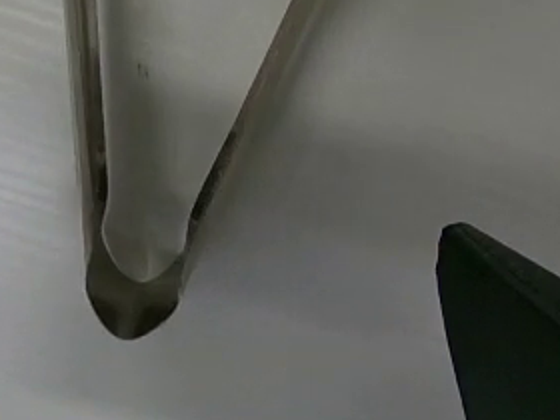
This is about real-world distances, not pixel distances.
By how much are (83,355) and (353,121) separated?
8.9 cm

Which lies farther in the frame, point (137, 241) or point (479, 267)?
point (137, 241)

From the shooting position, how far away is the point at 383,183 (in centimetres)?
18.0

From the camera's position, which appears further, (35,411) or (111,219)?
(35,411)

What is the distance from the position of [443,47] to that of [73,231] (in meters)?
0.095

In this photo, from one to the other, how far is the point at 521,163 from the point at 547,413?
8.8 centimetres

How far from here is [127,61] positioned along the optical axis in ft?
0.557

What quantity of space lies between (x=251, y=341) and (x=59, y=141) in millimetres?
67

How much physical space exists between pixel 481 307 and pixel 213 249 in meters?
0.076

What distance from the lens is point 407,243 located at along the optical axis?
0.186m

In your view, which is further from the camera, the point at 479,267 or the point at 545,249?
the point at 545,249

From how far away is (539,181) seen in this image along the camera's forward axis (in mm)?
180

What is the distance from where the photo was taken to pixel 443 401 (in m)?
0.201

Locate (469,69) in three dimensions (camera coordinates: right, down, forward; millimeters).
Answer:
(41, -31, 170)

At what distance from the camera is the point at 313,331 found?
19.4 centimetres

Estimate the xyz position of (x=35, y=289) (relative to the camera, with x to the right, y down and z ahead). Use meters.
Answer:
(-0.060, 0.019, 0.191)

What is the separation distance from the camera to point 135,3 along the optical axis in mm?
165

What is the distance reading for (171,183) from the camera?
0.591 ft

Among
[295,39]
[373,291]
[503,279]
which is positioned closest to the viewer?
[503,279]

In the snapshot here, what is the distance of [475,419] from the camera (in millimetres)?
132

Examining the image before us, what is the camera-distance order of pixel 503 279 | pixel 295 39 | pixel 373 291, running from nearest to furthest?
1. pixel 503 279
2. pixel 295 39
3. pixel 373 291

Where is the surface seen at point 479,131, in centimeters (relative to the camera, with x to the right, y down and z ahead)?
(4.4, -1.8, 17.6)

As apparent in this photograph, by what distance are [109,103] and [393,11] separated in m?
0.066
